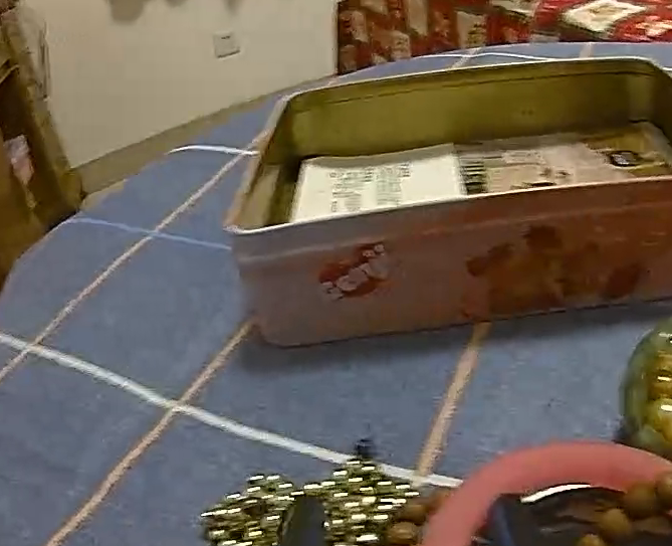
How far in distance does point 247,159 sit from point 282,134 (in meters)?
0.065

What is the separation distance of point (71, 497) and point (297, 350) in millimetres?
94

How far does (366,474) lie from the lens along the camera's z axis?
165 millimetres

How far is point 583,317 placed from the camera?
201mm

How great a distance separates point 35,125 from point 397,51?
1.141m

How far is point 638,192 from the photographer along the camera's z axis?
181 mm

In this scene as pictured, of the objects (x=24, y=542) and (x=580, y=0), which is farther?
(x=580, y=0)

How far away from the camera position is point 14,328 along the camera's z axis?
0.868 feet

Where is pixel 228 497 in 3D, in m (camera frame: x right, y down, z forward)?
(-0.032, 0.063, 0.166)

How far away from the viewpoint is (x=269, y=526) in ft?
0.503

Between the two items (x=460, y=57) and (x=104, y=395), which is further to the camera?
(x=460, y=57)

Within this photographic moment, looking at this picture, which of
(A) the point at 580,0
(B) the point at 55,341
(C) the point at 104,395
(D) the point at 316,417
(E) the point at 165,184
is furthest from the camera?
(A) the point at 580,0

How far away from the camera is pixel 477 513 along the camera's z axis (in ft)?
0.373

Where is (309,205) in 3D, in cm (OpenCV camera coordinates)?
(-1.3, -3.3, 30.0)

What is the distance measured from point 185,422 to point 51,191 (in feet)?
6.060

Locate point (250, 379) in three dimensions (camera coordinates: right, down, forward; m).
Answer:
(-0.030, 0.036, 0.212)

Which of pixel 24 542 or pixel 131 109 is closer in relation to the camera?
pixel 24 542

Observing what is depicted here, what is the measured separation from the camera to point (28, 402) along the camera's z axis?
21.7 centimetres

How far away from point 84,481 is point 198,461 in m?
0.039

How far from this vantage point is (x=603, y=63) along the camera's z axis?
0.972ft

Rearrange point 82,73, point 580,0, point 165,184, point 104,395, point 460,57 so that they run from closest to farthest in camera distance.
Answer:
point 104,395 → point 165,184 → point 460,57 → point 580,0 → point 82,73

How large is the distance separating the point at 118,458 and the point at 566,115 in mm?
279

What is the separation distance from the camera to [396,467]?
6.61 inches
